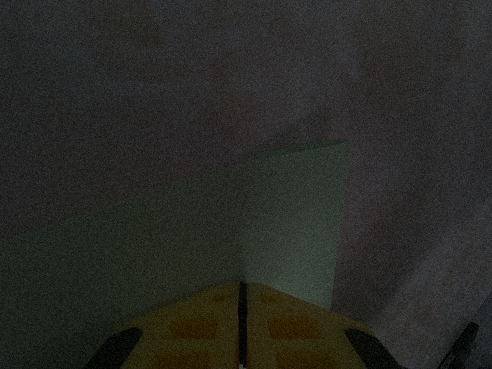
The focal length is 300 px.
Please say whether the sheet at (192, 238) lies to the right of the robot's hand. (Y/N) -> N
